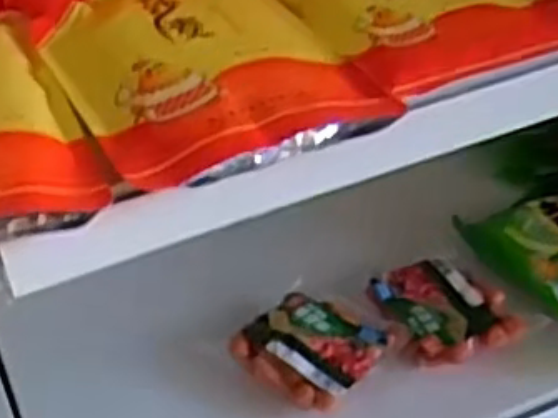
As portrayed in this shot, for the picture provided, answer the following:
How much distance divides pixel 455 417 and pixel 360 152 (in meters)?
0.325

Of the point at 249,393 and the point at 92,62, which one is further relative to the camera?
the point at 249,393

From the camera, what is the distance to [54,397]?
739mm

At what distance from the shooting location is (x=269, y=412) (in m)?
0.730

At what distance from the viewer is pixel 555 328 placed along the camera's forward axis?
0.760 metres

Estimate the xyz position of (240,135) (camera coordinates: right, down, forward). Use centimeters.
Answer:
(-1.8, -3.4, 45.4)

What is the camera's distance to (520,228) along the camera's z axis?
2.822ft

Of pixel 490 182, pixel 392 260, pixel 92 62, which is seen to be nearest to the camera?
pixel 92 62

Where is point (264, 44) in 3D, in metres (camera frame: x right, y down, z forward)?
(-0.008, -0.087, 0.521)

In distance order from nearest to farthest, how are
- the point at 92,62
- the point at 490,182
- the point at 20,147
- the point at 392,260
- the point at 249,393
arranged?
the point at 20,147, the point at 92,62, the point at 249,393, the point at 392,260, the point at 490,182

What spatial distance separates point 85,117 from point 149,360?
317mm

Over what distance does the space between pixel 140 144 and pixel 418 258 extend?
0.426 m

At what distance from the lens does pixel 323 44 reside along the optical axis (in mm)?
537

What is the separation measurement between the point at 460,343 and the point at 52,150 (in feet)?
1.342

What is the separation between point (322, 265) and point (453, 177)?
0.509 feet

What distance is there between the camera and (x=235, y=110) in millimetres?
464

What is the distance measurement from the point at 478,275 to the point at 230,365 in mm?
216

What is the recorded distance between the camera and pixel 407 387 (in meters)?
0.743

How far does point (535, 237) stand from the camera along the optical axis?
0.851 meters

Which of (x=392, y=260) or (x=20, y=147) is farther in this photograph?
(x=392, y=260)

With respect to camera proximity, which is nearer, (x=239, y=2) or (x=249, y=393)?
(x=239, y=2)

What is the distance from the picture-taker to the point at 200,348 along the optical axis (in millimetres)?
763

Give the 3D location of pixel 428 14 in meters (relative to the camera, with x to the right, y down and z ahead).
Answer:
(0.083, -0.108, 0.557)
